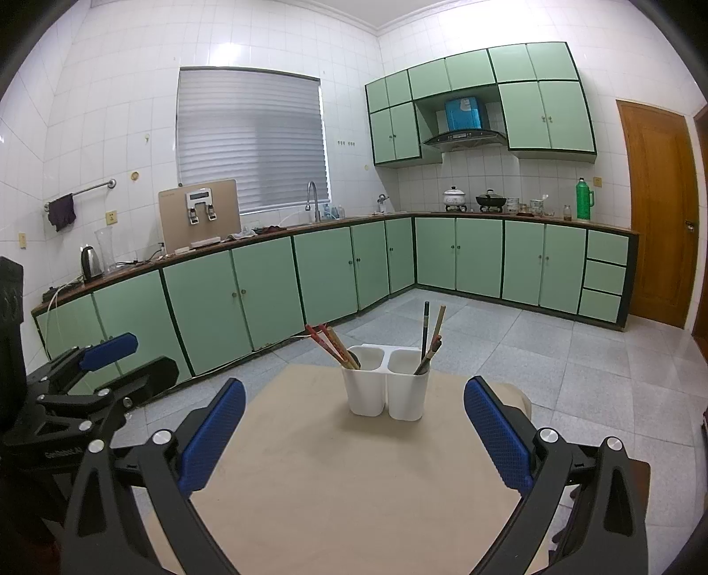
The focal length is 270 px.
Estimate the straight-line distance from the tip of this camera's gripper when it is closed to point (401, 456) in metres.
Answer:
0.334

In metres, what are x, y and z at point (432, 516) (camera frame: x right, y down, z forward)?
(0.104, 0.285, 0.265)

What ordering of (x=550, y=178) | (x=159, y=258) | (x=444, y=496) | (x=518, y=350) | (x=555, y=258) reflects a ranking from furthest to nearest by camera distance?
(x=550, y=178), (x=555, y=258), (x=518, y=350), (x=159, y=258), (x=444, y=496)

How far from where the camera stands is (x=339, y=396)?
0.542 metres

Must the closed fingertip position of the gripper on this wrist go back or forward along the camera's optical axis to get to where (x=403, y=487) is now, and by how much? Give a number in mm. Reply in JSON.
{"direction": "forward", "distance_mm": 191}

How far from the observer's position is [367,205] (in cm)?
279.8

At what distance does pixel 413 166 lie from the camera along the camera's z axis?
2855 mm

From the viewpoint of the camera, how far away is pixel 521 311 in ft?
6.321

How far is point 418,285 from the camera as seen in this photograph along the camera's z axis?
2.767 meters

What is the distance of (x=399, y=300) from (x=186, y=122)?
2362mm

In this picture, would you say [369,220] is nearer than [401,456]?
No

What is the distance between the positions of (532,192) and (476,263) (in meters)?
0.936

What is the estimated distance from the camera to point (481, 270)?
217.5 cm

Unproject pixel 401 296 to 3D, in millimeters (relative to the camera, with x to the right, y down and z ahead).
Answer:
(448, -52, 2571)

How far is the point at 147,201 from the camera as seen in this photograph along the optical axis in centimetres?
136.5

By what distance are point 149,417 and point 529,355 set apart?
2228mm

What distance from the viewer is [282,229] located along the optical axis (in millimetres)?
1736

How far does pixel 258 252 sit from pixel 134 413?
1.267m

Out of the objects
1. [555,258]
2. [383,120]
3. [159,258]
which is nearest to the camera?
[159,258]

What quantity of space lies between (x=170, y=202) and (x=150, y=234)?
1.181ft

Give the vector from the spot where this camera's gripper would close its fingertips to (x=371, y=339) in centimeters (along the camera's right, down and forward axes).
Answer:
(10.8, 21.9, 167.2)

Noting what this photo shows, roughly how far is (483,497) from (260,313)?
1.581 meters

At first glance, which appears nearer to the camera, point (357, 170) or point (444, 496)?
point (444, 496)

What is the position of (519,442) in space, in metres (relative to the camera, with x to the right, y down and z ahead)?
(0.056, 0.048, 0.071)

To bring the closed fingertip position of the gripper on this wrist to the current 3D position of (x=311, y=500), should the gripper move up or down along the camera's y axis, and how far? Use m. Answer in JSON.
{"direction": "down", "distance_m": 0.248}

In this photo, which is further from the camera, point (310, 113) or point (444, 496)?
point (310, 113)

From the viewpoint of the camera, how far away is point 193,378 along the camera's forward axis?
57.05 inches
